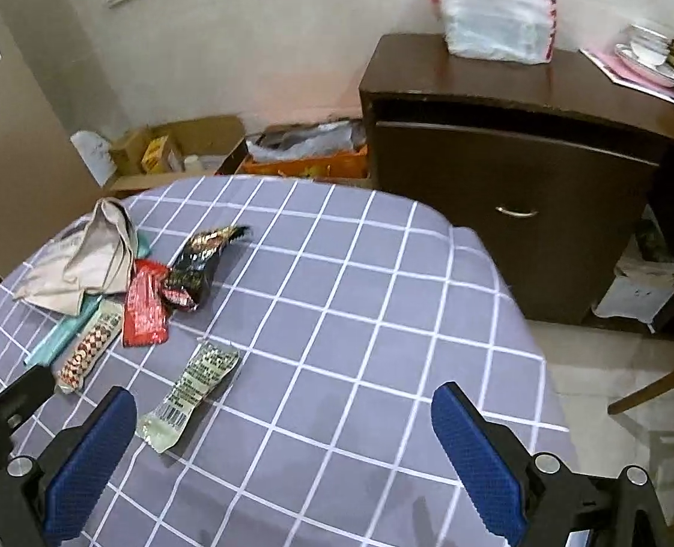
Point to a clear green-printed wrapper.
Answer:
[193, 394]

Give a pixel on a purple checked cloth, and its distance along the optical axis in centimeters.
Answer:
(343, 394), 18.7 centimeters

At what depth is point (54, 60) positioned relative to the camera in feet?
3.20

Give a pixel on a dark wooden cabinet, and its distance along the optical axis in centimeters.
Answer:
(511, 172), 58.9 centimeters

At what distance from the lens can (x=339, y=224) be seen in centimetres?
26.7

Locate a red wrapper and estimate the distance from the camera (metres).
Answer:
(145, 307), 0.229 metres

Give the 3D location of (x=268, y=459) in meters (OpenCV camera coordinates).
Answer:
(-0.032, 0.094, 0.168)

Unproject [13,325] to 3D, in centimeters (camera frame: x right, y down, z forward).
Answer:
(-30.5, 4.8, 25.1)

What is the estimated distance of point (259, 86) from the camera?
1026 mm

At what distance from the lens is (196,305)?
0.23 metres

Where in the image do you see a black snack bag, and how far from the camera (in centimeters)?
(199, 268), 23.6 centimeters

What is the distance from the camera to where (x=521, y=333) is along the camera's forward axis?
0.641 ft

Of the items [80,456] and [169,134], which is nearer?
[80,456]

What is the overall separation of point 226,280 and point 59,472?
0.650ft

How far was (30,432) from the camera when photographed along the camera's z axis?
0.594 ft

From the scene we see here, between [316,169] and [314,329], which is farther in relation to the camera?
[316,169]

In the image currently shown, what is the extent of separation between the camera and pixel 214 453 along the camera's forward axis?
172 mm

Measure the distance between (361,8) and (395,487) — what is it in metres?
0.99

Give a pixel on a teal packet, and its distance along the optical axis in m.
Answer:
[60,334], 0.229 m

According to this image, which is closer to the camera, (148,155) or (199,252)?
(199,252)

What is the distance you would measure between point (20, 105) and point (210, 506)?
1.05 m

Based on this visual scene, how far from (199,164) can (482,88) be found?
1.05 meters

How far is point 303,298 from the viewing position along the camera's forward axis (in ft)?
0.76
